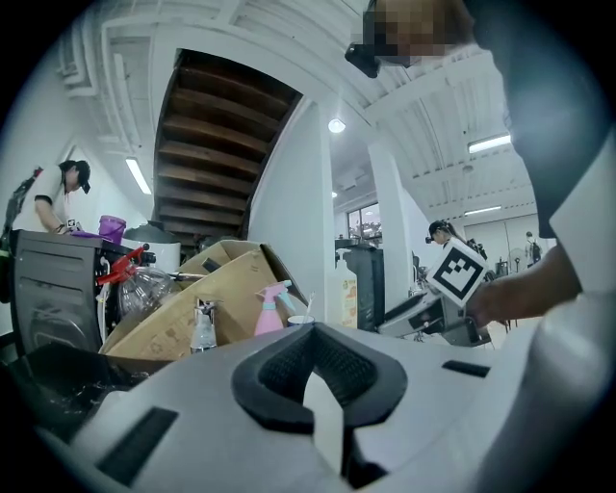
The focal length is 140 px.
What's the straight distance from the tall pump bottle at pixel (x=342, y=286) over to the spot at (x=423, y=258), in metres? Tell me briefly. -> Approximately 5.62 m.
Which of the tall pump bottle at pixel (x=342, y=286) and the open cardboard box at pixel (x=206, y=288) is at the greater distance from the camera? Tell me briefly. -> The tall pump bottle lies farther out.
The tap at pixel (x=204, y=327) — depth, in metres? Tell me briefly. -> I'd estimate 0.23 m.
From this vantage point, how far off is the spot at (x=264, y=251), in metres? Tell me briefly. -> Looks like 0.36 m.
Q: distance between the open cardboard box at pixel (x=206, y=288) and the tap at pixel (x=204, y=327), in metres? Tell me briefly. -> I get 0.09 m.
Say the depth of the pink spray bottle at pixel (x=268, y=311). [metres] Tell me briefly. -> Estimated at 0.32 m.
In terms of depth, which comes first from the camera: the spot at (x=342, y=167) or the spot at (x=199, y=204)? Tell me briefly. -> Looks like the spot at (x=199, y=204).
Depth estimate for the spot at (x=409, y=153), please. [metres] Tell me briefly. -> 1.88 m or so.
